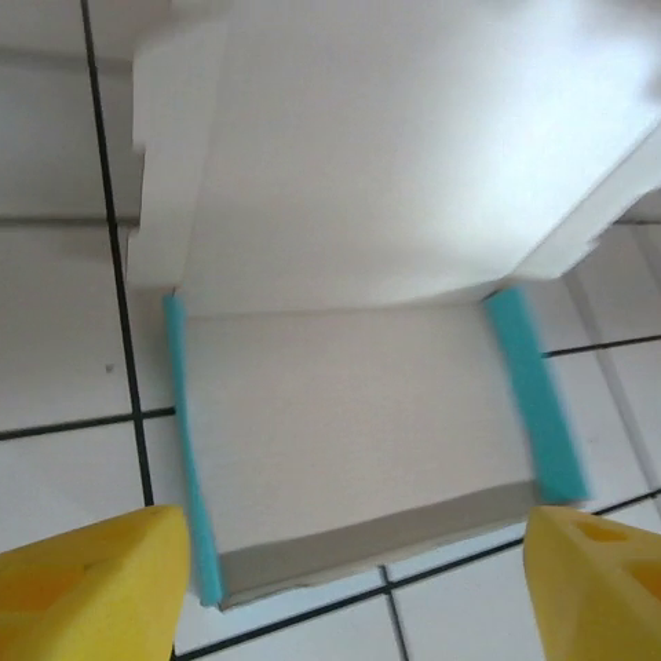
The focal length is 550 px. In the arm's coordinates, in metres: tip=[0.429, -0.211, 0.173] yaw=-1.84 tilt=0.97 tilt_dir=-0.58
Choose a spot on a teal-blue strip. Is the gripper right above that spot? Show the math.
Teal-blue strip: at (205, 558)
Going straight down, the gripper lands at: (200, 565)
Offset right in the picture ≈ 0.002 m
Offset up in the picture ≈ 0.003 m
Picture right, in the arm's axes = (cos(yaw), sin(yaw)) = (cos(-1.84), sin(-1.84)) = (-0.266, -0.964)
Picture up, in the arm's axes = (-sin(yaw), cos(yaw)) = (0.964, -0.266)
Move = offset right * picture right + offset up * picture up = 0.002 * (-0.266, -0.964) + 0.003 * (0.964, -0.266) = (0.002, -0.003) m
New position = tip + move = (0.429, -0.211) + (0.002, -0.003) = (0.431, -0.214) m
Length of the move = sqrt(0.002^2 + (-0.003)^2) = 0.004 m
Lined up (within 0.02 m)? 0.004 < 0.02, so yes
